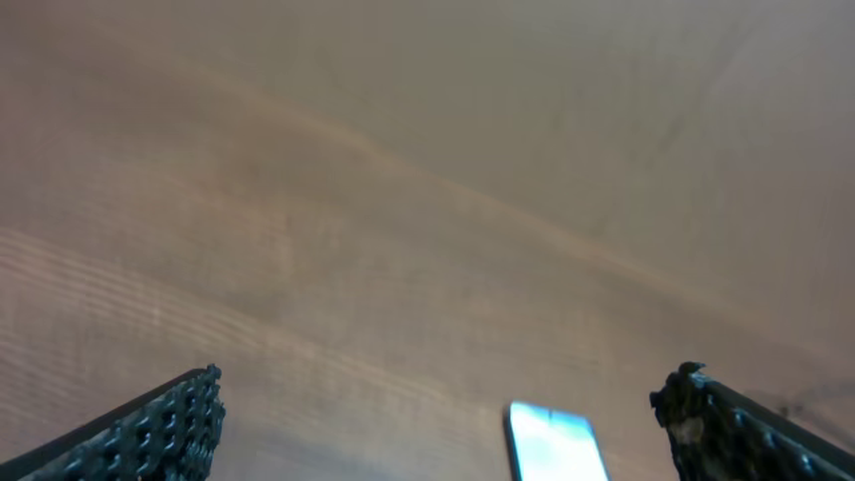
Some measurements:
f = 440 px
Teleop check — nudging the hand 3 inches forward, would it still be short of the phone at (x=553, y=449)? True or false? true
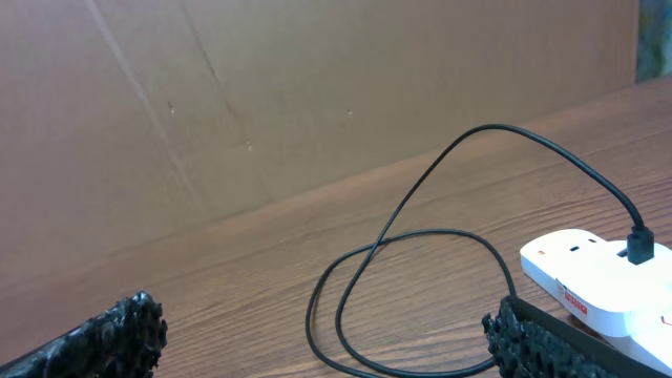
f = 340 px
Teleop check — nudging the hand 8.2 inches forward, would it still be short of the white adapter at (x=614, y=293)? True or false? false
